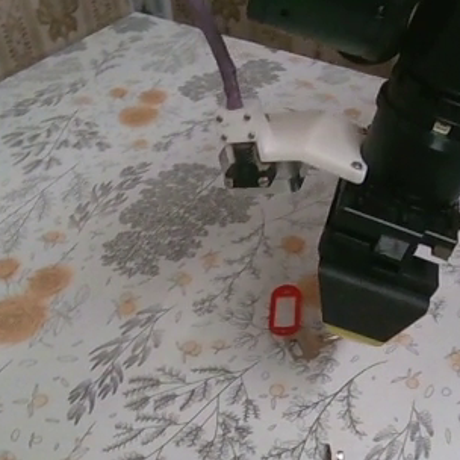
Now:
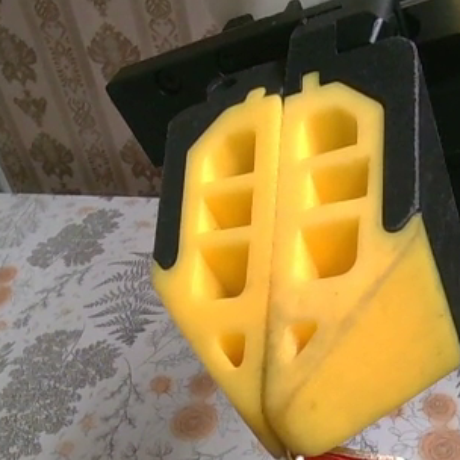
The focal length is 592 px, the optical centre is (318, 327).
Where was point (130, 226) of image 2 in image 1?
[291, 82]
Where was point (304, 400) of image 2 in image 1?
moved
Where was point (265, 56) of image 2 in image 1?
moved
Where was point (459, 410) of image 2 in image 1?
out of view
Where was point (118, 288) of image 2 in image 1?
hidden
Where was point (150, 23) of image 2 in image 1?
out of view
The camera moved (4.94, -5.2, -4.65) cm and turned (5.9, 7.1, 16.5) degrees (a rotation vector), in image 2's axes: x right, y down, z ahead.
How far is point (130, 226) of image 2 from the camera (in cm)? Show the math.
Same point in image 1: (291, 82)
Lens distortion: small
Corrected for the turn = (291, 82) rotated by (-5.9, -7.1, -16.5) degrees = (161, 174)
Shift in y = 174 − 226 = -52 px
Pixels from centre = 174 − 327 = -153 px
Depth = (focal length × move down − pixels from centre × move ahead) / shift = (592 × (-5.2) − (-153) × (-4.65)) / (-52) = (-3078.4 − 711.45) / (-52) = -3789.85 / (-52) = 72.9 cm
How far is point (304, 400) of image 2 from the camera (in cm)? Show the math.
Same point in image 1: it moved, so can't triangulate
Depth ≈ 9.0 cm
